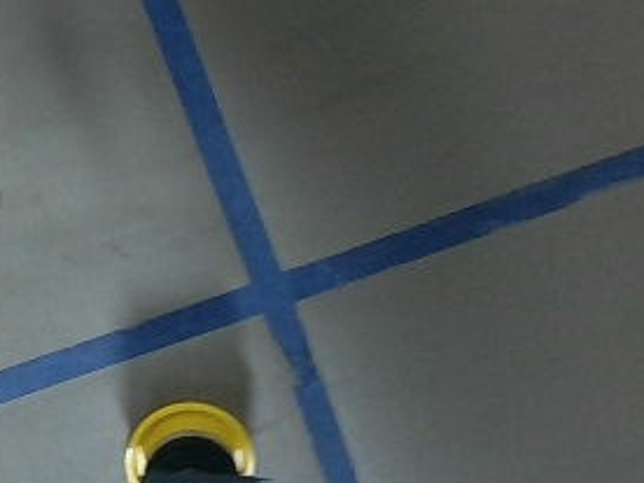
The camera depth at pixel [500, 379] is 350 millimetres.
In camera coordinates, pixel [94, 444] has a depth of 333 millimetres.
The distance separating pixel [556, 96] and pixel [400, 38] is roughly 50 millimetres.
The distance of pixel [500, 379] from pixel [411, 148] is about 79 millimetres.
The camera depth at pixel [362, 325] is 339 millimetres.
